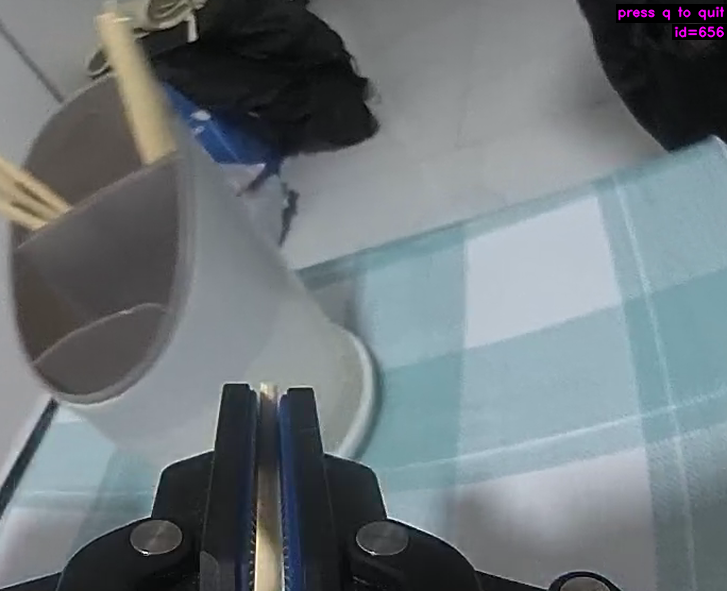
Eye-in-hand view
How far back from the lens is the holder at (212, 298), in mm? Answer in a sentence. I'd estimate 223mm.
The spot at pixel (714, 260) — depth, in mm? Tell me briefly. 252mm.
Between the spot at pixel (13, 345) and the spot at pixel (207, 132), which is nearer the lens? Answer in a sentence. The spot at pixel (13, 345) is closer to the camera.
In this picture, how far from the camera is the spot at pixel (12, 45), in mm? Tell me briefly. Around 1206mm.
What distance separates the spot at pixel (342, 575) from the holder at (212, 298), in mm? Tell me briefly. Roughly 155mm in a straight line.
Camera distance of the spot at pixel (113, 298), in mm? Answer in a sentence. I'd estimate 270mm.
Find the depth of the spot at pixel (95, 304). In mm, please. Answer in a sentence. That's 272mm.
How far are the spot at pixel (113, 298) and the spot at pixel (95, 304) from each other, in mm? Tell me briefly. About 10mm apart.
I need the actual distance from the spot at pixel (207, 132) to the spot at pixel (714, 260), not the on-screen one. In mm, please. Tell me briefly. Somewhere around 1229mm.
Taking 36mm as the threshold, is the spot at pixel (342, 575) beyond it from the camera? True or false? True
